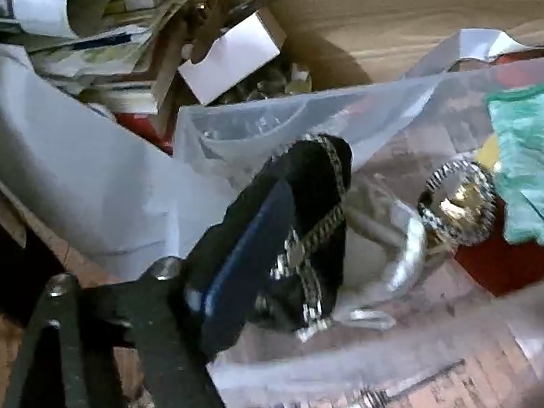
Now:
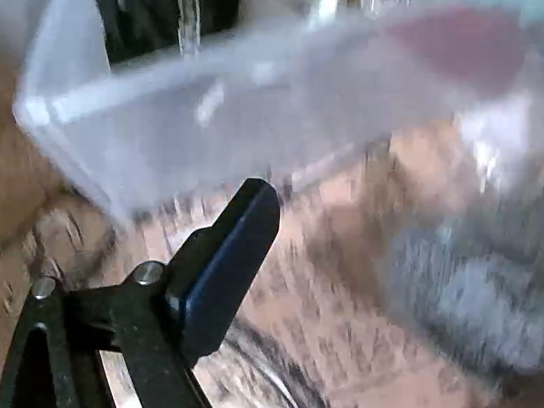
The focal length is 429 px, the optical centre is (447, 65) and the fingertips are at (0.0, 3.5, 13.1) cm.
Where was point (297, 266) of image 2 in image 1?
out of view
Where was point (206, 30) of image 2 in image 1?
[324, 304]
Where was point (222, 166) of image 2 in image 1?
[325, 383]
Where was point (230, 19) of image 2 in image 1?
[338, 280]
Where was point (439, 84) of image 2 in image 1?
[503, 310]
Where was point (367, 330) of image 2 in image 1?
out of view
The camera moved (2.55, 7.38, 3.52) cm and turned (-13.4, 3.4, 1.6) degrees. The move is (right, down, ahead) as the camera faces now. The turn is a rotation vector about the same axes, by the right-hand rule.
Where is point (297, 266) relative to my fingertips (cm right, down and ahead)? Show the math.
In image 1: out of view, so can't triangulate
Depth by eye ≈ 13.8 cm
Right of the camera ≈ -5.5 cm
Down from the camera ≈ 7.4 cm
Offset = (right, down, depth) - fingertips = (-5.5, 7.4, 13.8) - (0.0, 3.5, 13.1) = (-5.5, 3.9, 0.7) cm
Between the fingers? no
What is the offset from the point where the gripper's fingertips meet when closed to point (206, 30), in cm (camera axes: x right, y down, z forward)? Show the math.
In image 1: (324, 304)
Lens distortion: too large to triangulate
Depth by eye ≈ 12.8 cm
Right of the camera ≈ -8.1 cm
Down from the camera ≈ -1.2 cm
Offset = (right, down, depth) - fingertips = (-8.1, -1.2, 12.8) - (0.0, 3.5, 13.1) = (-8.1, -4.7, -0.3) cm
Between the fingers? no
